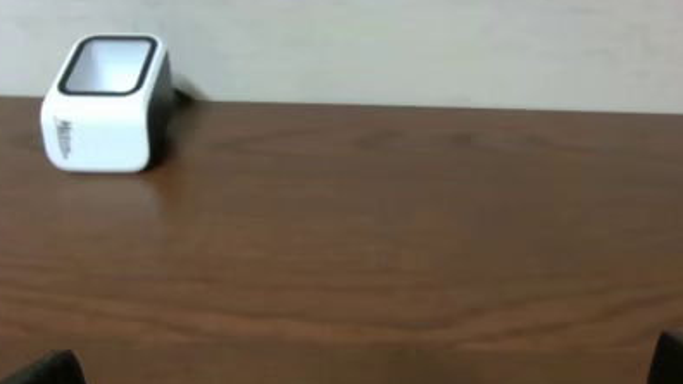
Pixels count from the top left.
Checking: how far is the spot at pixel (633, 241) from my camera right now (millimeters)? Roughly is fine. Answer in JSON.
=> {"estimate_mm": 408}
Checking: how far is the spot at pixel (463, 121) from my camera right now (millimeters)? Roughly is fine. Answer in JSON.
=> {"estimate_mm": 583}
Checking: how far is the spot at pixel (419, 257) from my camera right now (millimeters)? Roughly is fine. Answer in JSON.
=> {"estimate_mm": 390}
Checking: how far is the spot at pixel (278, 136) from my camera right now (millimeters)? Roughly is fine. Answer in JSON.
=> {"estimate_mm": 548}
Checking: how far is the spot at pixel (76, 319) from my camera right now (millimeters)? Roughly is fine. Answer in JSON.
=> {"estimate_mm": 338}
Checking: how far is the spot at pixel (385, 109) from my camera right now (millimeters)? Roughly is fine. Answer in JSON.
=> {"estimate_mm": 608}
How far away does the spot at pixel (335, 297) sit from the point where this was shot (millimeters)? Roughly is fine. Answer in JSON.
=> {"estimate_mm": 355}
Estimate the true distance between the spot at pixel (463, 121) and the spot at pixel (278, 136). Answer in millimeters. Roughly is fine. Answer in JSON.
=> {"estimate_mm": 193}
